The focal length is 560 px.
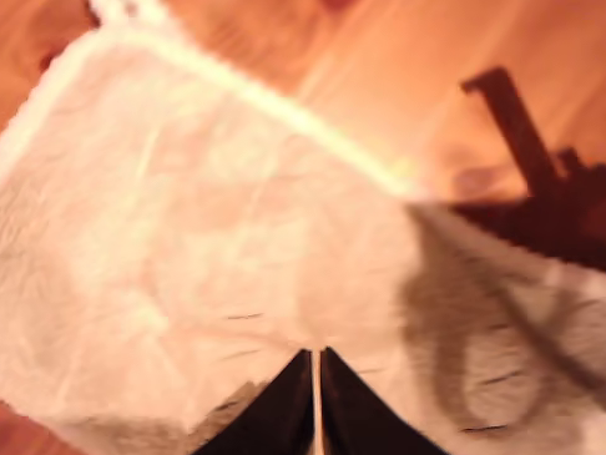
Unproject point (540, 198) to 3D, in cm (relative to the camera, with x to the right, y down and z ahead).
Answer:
(9.0, -1.1, 21.5)

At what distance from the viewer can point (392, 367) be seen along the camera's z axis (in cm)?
19.7

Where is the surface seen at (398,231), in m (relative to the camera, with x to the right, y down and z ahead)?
(0.035, 0.001, 0.206)

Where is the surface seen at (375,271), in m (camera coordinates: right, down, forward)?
(0.026, 0.016, 0.203)

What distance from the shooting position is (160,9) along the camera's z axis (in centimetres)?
21.0

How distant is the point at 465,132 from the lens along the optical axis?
216mm

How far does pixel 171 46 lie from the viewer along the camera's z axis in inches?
8.20

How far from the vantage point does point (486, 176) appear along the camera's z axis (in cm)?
21.4

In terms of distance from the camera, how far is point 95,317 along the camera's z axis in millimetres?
192

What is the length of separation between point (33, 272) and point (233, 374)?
77 mm

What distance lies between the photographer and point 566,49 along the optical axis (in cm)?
22.5

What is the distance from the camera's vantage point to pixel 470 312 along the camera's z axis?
20.4cm

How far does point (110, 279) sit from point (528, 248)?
0.152m

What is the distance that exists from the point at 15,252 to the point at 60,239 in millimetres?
15

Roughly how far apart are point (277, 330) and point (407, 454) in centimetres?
11.7

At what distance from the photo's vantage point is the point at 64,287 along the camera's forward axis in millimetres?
192

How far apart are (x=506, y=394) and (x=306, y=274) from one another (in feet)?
0.276

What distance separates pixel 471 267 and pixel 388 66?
82mm
